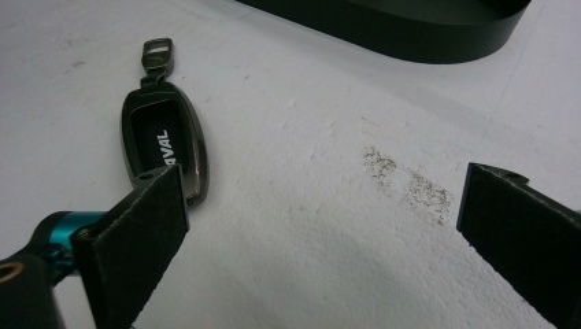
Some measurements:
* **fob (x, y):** 165,147
